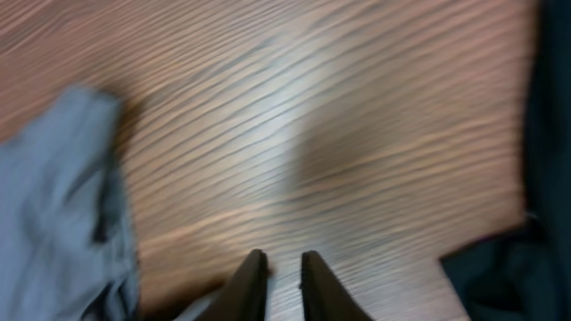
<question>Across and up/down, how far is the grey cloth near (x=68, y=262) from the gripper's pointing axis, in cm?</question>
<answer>left 21.1, then down 13.8</answer>
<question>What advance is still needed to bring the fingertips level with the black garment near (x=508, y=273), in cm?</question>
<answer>9.7</answer>
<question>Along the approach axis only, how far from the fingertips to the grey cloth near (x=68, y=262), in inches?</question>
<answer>5.5</answer>
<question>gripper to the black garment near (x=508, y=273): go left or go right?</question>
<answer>right</answer>
